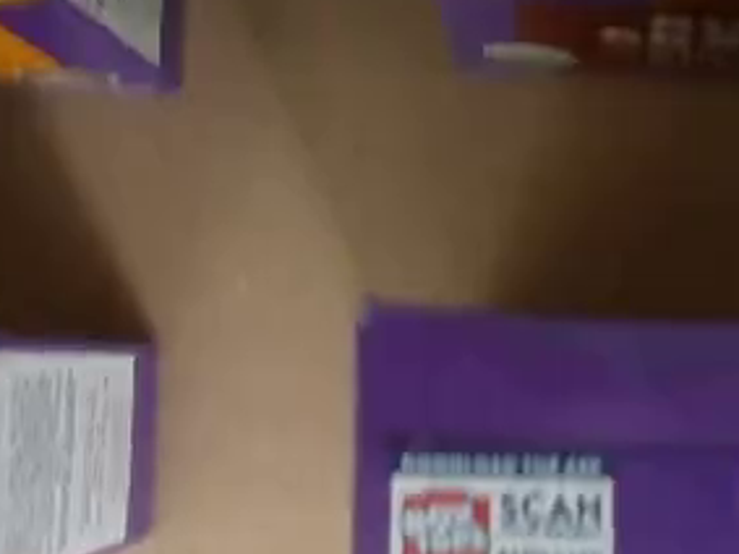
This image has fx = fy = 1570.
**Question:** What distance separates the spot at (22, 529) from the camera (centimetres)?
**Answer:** Around 29.3 cm

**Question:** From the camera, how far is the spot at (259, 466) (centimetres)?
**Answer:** Around 38.1 cm

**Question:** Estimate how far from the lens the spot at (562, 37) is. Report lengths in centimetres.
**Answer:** Around 33.1 cm

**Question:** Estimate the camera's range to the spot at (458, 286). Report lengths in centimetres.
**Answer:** Around 37.7 cm

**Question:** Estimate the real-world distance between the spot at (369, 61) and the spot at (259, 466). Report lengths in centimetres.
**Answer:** Around 10.1 cm

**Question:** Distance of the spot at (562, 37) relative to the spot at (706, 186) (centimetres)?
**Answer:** Around 6.4 cm

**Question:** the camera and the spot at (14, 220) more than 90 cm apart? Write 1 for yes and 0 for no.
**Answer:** 0

